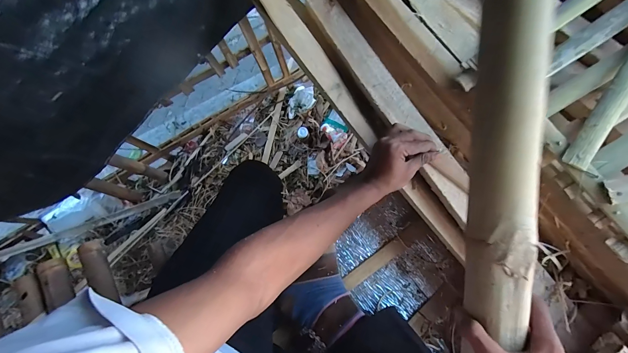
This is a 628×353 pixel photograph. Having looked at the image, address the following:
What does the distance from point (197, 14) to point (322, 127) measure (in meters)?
0.562

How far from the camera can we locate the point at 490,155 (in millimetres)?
272

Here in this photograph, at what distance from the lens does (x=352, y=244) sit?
0.522 m

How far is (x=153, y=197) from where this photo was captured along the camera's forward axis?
41.97 inches

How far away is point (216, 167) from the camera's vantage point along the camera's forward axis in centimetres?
106.2

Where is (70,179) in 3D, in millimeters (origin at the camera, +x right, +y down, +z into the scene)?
(-492, 6, 554)

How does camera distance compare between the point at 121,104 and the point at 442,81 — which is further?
the point at 121,104

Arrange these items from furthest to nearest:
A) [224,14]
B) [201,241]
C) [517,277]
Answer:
[224,14]
[201,241]
[517,277]

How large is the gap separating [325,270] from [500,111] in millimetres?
327

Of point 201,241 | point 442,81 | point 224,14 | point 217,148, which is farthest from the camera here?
point 217,148

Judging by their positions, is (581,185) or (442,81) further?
(442,81)

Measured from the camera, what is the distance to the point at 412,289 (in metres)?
0.493

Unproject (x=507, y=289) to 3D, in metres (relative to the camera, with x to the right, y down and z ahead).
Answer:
(0.190, 0.111, 0.269)

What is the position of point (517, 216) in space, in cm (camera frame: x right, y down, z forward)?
(19.4, 3.8, 26.1)

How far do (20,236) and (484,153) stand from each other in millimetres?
1436

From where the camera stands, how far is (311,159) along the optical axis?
1051 mm

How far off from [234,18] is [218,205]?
1.520 ft

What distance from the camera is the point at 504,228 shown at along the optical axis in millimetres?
264

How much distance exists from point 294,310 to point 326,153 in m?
0.667

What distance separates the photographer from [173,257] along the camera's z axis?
45.4 centimetres

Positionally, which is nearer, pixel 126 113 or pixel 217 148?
pixel 126 113

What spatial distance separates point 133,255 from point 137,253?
0.038ft

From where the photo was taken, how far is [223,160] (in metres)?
1.070
